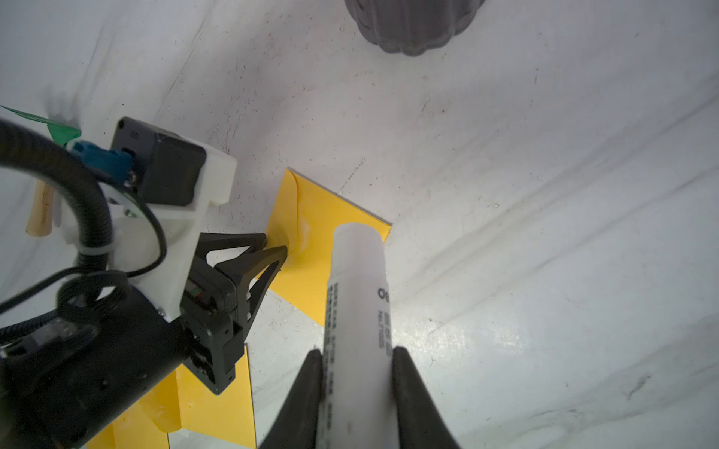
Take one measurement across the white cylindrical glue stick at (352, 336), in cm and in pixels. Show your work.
True size ≈ 2.2 cm
Edge pixels: (324, 336), (391, 336)
Apparent size = 391 − 324 = 67 px
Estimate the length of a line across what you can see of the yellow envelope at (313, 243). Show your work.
True size ≈ 11.1 cm
Edge pixels: (283, 298), (339, 197)
Apparent size = √((339 − 283)² + (298 − 197)²) = 115 px
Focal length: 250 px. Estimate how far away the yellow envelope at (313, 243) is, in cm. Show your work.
Distance from the camera = focal length × true size ÷ apparent size = 250 × 11.1 ÷ 115 = 24.1 cm
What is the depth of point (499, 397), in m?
0.20
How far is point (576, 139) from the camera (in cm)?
17.0
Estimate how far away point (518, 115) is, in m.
0.18
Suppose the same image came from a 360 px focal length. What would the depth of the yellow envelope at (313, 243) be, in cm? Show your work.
Distance from the camera = focal length × true size ÷ apparent size = 360 × 11.1 ÷ 115 = 34.7 cm
